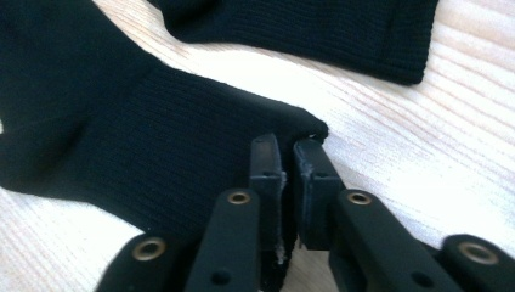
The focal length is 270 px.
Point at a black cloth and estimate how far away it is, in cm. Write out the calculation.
Location: (367, 35)
Edge pixels: (186, 41), (429, 41)
Size in pixels = 429 - 186 = 243 px
Actual size: about 12.2 cm
Depth = focal length * actual size / size in pixels = 270 * 12.2 / 243 = 13.6 cm
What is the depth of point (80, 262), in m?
0.110
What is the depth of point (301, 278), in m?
0.091
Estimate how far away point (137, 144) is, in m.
0.103
